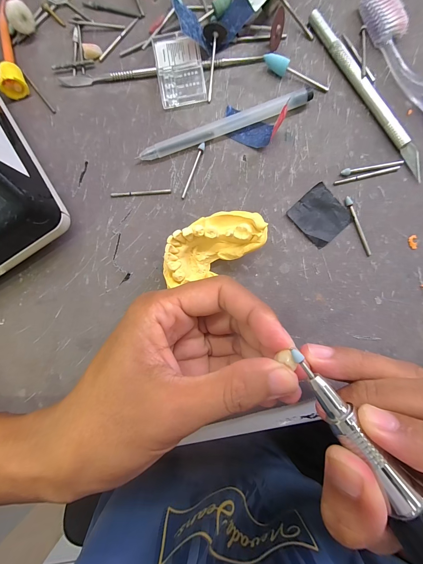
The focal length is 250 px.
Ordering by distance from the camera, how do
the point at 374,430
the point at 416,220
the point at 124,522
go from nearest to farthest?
the point at 374,430 → the point at 416,220 → the point at 124,522

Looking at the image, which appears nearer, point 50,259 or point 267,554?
point 50,259

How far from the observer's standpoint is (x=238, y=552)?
8.85 inches

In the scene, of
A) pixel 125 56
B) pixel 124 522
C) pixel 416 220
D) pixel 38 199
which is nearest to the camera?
pixel 38 199

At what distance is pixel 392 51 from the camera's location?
173 mm

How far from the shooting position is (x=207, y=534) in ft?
0.67

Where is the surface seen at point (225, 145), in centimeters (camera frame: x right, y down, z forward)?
(1.0, -9.8, 18.2)

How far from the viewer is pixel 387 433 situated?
0.296 feet

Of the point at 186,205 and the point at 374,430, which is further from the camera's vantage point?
the point at 186,205

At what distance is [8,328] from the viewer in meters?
0.18

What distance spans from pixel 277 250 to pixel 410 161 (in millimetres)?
106

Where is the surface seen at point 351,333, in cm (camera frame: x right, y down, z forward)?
(9.4, 3.4, 16.9)

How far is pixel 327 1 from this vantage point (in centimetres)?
18.5

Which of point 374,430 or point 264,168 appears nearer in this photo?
point 374,430

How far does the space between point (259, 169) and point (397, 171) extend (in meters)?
0.09

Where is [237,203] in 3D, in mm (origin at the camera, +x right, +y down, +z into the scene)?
(18, -55, 179)

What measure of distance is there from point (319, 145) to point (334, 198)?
0.133ft

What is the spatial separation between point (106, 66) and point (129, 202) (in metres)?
0.11

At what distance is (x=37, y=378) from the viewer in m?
0.18

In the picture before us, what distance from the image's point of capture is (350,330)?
0.17 m

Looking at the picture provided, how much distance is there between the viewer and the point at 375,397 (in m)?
0.10

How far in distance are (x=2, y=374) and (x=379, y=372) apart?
9.15 inches

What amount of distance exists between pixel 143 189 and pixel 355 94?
0.16 m
